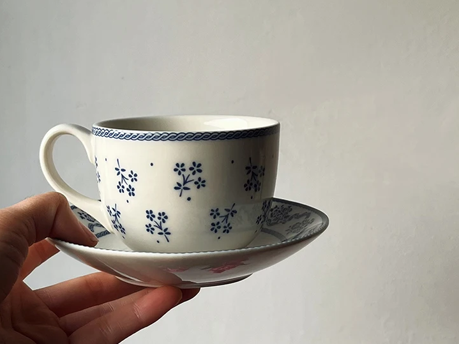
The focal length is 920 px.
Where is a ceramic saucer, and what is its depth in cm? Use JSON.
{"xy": [202, 265], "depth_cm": 44.6}
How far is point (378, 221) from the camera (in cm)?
70.2
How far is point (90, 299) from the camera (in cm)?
64.6
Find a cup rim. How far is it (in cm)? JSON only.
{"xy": [186, 127], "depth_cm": 55.5}
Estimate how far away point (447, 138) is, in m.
0.67
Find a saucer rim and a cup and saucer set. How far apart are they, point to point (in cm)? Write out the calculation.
Saucer rim: pixel (212, 253), depth ≈ 43.7 cm
Cup and saucer set: pixel (182, 200), depth ≈ 48.8 cm
Gap across the image ≈ 2.9 cm
Depth gap = 48.8 - 43.7 = 5.1 cm
Straight-line distance = √(gap across the image² + depth gap²) = √(2.9² + 5.1²) = 5.9 cm
